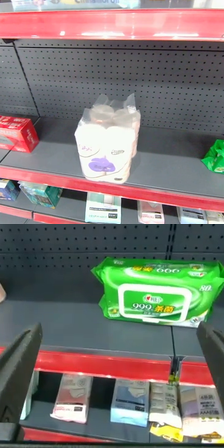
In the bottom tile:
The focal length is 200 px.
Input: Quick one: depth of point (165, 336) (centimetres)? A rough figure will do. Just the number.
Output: 37
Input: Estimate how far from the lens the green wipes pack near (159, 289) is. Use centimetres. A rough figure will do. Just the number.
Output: 33
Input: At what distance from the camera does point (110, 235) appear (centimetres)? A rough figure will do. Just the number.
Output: 50
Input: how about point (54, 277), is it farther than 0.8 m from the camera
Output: No
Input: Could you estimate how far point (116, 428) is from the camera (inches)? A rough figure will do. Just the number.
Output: 26
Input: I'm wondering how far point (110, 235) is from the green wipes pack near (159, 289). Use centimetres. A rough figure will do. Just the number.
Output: 25
